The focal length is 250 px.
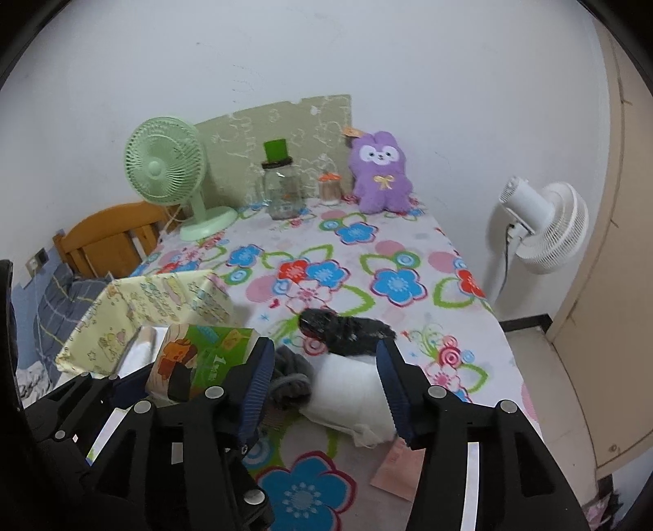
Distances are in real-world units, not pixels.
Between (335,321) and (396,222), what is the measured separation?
1.088 feet

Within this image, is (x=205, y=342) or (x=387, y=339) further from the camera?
(x=205, y=342)

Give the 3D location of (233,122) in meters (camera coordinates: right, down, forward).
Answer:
(-0.248, -0.430, 0.560)

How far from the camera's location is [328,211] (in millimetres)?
585

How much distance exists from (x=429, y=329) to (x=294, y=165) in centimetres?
55.8

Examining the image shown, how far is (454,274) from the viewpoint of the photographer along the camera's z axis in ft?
1.164

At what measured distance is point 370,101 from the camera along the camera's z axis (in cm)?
51.9

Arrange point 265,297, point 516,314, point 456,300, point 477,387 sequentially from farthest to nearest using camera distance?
point 516,314, point 265,297, point 456,300, point 477,387

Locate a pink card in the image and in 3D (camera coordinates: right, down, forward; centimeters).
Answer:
(400, 470), at (6.4, 16.1, 16.1)

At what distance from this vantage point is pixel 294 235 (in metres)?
0.512

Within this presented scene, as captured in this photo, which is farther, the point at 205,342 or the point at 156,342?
the point at 156,342

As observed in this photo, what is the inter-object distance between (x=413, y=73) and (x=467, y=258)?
0.627 metres

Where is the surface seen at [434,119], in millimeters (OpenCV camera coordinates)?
(294, -430, 528)

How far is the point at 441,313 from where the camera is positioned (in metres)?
0.297

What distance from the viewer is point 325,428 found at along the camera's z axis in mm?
204

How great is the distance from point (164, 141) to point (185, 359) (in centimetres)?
48.5

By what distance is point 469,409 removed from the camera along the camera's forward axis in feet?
0.220

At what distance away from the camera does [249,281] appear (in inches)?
15.77
